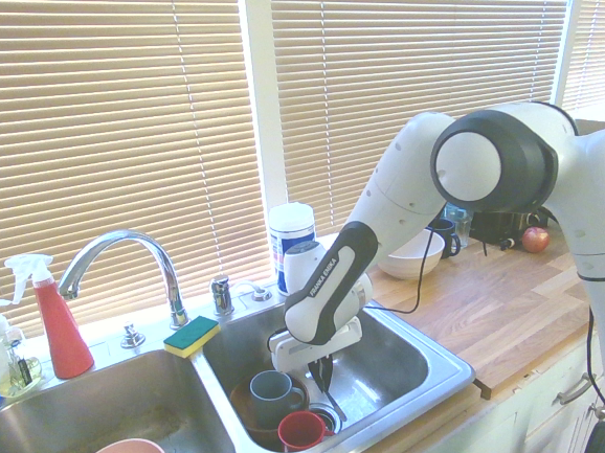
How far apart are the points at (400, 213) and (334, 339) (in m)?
0.403
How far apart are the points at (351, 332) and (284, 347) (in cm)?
15.4
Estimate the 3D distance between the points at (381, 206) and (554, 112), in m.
0.226
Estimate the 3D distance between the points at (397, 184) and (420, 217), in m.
0.059
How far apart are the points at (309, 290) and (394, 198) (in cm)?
19.9
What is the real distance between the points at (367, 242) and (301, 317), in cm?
18.0
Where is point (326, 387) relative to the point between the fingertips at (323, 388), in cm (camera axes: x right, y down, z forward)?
0.4, -0.6, -1.0
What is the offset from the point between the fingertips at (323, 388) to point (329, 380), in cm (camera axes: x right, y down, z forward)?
1.1, -2.4, -1.5
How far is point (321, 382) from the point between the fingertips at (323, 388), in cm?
3.2
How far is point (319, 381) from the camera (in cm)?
88.7
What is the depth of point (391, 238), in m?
0.573
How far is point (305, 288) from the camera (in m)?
0.653
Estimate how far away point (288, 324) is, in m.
0.686
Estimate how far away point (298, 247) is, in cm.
78.6
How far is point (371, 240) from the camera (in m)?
0.568
